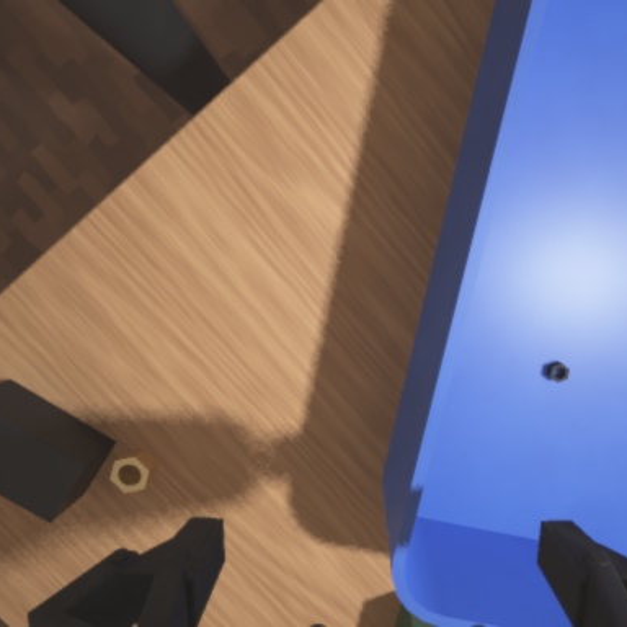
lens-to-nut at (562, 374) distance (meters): 0.217
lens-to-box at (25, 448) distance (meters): 0.197
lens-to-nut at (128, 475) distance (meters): 0.225
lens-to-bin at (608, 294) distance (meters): 0.214
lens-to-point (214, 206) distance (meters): 0.209
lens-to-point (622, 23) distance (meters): 0.196
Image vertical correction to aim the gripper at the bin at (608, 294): up
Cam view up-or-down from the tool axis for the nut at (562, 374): up
